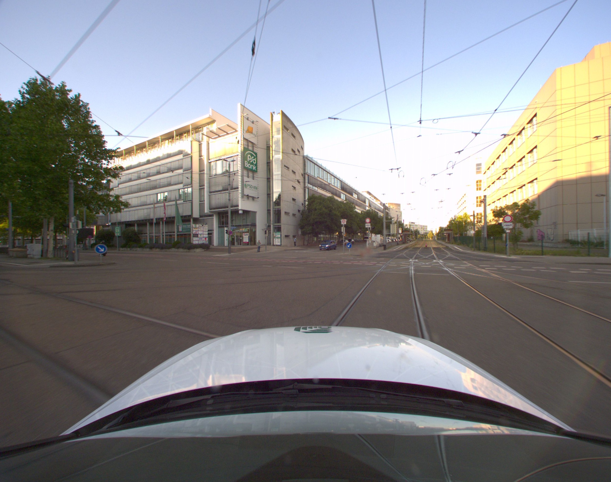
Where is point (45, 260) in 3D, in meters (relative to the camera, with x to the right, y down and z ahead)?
(-22.93, 1.82, 19.86)

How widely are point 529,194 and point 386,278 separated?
1648 inches

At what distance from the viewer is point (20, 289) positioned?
8337 mm

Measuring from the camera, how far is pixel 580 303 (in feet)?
17.8

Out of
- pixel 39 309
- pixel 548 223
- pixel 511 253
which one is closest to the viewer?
pixel 39 309

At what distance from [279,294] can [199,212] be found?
47.9 meters

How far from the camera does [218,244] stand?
151 feet

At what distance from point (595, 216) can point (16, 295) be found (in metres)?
46.6

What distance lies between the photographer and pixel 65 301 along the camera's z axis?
6.35 metres

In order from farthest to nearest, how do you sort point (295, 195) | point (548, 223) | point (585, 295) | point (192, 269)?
1. point (295, 195)
2. point (548, 223)
3. point (192, 269)
4. point (585, 295)

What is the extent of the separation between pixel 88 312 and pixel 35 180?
22622 millimetres

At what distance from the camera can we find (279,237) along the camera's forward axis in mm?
42016

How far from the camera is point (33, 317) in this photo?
504 cm

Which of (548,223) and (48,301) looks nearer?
(48,301)

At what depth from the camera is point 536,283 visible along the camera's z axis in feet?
26.1

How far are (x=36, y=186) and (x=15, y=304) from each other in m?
18.1

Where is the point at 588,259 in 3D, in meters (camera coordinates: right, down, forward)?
(18.10, 1.29, 14.86)

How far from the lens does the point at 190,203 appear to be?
47.0 m

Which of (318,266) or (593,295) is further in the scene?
(318,266)

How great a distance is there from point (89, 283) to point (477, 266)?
18838mm

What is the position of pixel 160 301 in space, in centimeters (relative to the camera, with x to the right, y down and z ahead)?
(-403, 166, 617)

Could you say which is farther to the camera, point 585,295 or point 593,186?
point 593,186

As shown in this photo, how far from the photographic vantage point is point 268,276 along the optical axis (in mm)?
10624
